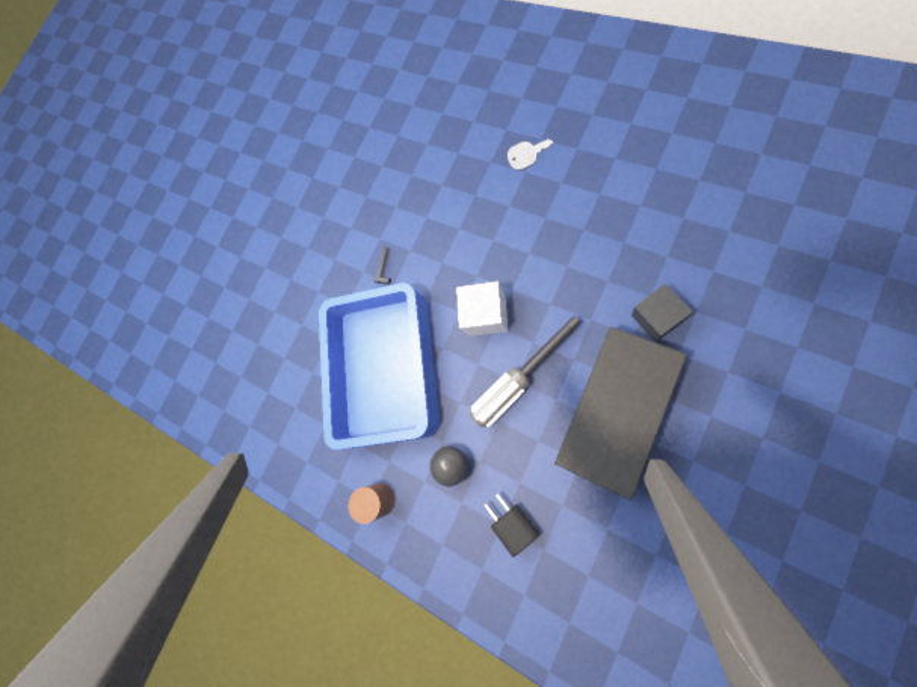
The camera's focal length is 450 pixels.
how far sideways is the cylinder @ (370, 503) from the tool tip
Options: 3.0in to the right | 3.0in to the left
3.0in to the left
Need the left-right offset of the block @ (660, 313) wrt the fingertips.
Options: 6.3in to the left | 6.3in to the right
6.3in to the right
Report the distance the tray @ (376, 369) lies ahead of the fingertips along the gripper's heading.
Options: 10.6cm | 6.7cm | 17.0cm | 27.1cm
27.1cm
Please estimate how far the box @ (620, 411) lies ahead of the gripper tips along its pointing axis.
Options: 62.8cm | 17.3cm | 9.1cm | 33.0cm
17.3cm
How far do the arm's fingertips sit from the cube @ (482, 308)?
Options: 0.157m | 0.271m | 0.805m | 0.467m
0.271m
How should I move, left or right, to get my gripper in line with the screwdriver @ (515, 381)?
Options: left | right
right
